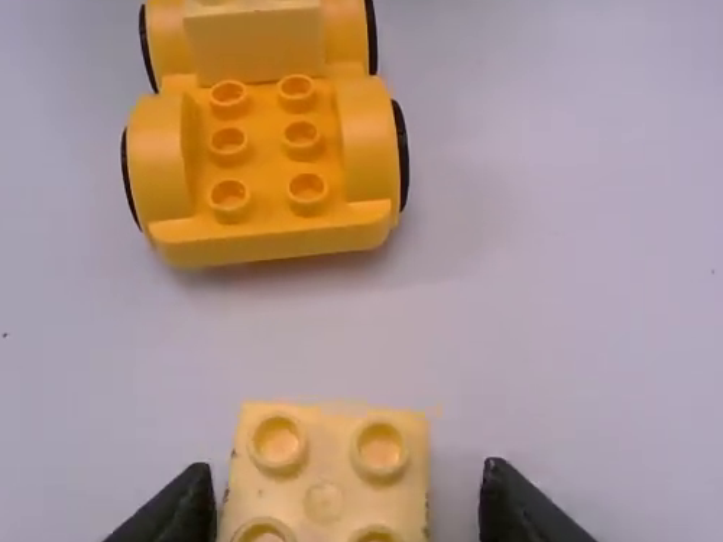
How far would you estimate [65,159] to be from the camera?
153 millimetres

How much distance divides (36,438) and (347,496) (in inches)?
2.65

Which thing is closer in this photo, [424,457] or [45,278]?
[424,457]

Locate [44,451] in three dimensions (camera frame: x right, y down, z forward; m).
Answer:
(-0.062, 0.035, 0.108)

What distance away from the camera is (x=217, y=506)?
4.04 inches

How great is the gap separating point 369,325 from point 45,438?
0.070 meters

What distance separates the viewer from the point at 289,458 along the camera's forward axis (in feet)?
0.280

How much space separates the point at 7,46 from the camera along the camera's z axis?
18.2 centimetres

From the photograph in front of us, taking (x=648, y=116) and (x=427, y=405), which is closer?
(x=427, y=405)

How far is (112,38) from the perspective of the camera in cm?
18.4

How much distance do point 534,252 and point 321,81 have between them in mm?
66

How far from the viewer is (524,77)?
0.573 ft

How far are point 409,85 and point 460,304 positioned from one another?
0.077m

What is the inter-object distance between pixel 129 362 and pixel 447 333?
0.069 metres

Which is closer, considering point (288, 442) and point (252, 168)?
point (288, 442)

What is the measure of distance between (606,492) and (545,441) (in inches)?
0.54

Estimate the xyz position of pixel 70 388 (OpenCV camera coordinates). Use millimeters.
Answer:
(-61, 24, 116)

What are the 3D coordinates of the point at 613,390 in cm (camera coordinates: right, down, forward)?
(5.2, 2.5, 11.7)

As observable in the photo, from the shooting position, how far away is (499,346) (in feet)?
0.403

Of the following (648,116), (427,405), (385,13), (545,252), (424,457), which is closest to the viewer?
(424,457)

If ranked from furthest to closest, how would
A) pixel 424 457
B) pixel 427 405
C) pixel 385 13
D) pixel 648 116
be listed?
1. pixel 385 13
2. pixel 648 116
3. pixel 427 405
4. pixel 424 457

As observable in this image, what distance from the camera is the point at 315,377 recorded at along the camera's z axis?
0.118 m

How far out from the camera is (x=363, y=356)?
0.397 ft
